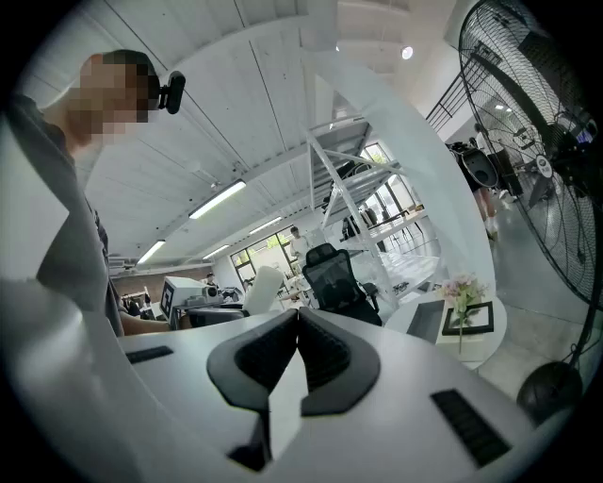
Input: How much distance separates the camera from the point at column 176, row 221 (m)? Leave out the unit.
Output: 2.600
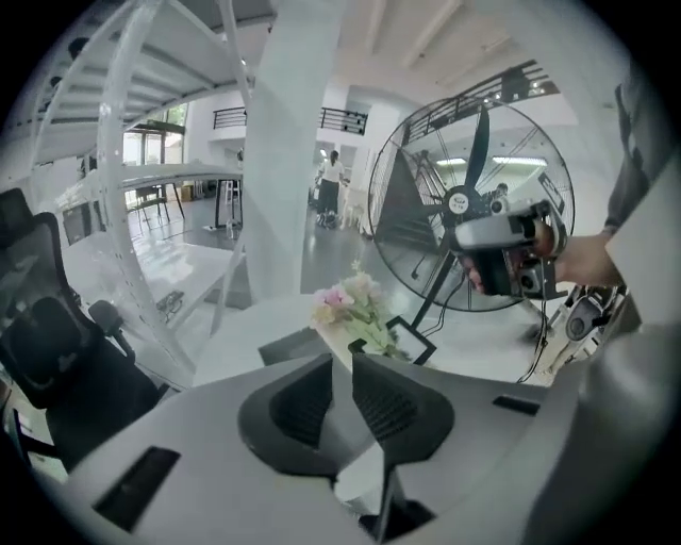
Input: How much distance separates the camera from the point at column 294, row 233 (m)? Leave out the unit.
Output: 0.611
